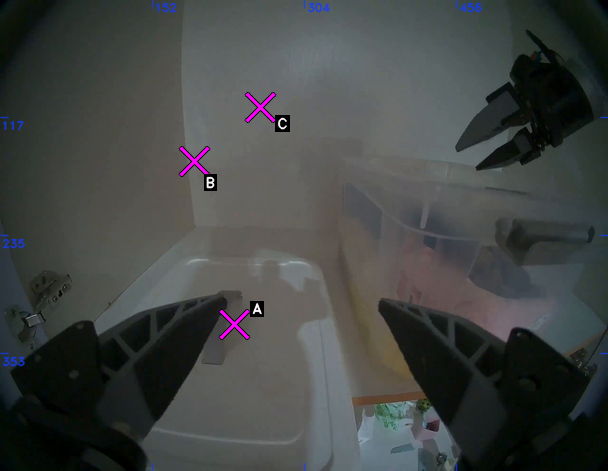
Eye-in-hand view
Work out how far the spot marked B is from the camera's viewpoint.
24.1 inches
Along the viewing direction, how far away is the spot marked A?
12.4 inches
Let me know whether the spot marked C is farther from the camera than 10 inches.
yes
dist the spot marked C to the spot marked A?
20.5 inches
